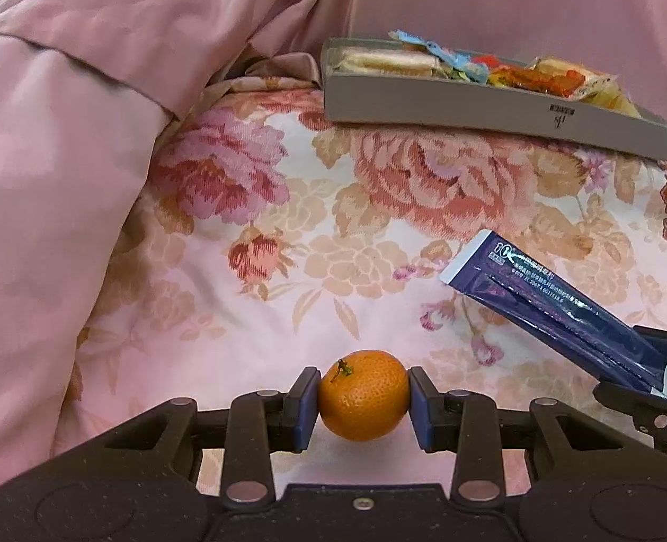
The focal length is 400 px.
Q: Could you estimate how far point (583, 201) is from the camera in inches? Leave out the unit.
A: 11.3
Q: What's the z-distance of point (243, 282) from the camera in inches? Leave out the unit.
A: 9.7
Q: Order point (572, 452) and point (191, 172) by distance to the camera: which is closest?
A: point (572, 452)
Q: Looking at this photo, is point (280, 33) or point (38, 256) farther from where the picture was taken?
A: point (280, 33)
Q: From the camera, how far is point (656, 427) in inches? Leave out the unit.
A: 4.8
